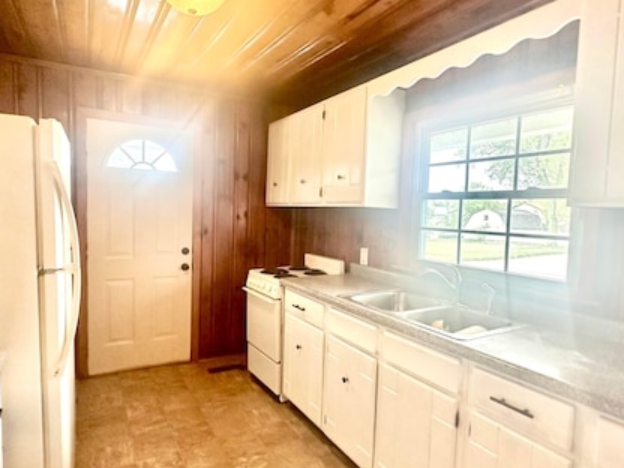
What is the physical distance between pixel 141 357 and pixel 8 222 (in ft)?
7.40

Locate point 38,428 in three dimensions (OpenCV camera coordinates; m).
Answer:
(-1.05, 0.74, 1.55)

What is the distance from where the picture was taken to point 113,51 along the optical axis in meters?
2.77

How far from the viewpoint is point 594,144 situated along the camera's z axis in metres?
1.47

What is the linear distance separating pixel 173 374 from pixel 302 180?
1894 mm

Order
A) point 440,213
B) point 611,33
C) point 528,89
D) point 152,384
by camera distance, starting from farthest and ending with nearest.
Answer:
point 152,384, point 440,213, point 528,89, point 611,33

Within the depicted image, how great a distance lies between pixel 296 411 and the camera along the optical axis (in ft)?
9.32

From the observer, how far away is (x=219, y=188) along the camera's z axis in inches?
145

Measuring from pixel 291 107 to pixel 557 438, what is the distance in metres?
3.36

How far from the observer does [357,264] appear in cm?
309

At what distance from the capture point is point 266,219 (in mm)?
3902

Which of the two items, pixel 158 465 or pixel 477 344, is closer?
pixel 477 344

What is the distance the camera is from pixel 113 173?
3.25 meters

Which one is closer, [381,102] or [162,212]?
[381,102]

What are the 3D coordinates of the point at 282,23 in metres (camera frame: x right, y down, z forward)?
(-0.17, -1.17, 2.31)

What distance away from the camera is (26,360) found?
1.51 meters

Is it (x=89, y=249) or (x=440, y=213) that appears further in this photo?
(x=89, y=249)

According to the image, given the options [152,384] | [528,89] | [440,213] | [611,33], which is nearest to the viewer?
[611,33]

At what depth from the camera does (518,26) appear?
67.3 inches

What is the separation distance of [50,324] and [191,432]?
4.39 ft

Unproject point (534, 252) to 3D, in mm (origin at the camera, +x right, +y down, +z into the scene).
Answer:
(1084, 93, 2056)

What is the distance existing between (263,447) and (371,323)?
1.06m

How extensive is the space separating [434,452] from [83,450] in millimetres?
1916
